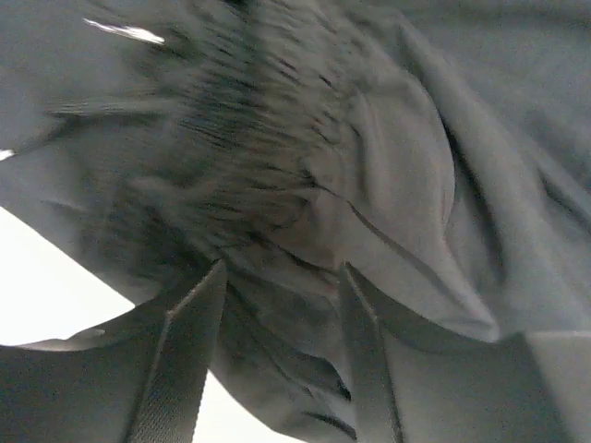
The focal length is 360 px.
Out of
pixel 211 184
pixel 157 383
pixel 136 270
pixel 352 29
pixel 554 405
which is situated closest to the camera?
pixel 554 405

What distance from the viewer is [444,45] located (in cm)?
12.6

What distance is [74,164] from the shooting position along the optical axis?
0.16 metres

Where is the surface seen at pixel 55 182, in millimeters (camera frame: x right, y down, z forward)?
(-108, -20, 160)

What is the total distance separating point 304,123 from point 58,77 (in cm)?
10.2

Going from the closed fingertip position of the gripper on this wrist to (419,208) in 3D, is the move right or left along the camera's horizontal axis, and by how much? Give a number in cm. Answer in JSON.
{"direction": "right", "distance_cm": 5.4}

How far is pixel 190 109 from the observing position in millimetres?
141

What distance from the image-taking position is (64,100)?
149 mm

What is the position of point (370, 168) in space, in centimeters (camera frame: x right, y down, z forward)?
(2.9, -2.3, 13.9)

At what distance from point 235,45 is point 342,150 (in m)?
0.06

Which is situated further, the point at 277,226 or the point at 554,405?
the point at 277,226

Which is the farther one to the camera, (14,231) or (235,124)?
(14,231)

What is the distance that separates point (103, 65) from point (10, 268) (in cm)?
13.0

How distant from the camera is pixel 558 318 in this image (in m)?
0.15

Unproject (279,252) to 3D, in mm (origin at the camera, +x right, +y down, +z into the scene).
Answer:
(-7, 11, 161)

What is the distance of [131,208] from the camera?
162 millimetres

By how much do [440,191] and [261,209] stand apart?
71mm

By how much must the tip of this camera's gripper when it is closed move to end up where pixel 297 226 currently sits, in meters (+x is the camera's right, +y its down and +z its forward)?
(0.007, -0.017, 0.006)

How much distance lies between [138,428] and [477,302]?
0.14m

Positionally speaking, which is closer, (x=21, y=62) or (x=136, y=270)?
(x=21, y=62)

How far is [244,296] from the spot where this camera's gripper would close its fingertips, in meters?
0.03

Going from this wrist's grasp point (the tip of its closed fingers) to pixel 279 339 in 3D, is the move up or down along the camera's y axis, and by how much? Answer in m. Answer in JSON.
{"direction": "down", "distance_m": 0.038}

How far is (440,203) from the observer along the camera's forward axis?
0.14 meters

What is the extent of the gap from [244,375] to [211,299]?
0.266ft

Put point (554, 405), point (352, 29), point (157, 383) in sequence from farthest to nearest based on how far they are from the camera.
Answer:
point (352, 29)
point (157, 383)
point (554, 405)

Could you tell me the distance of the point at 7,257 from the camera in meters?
0.19

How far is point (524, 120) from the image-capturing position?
0.13 meters
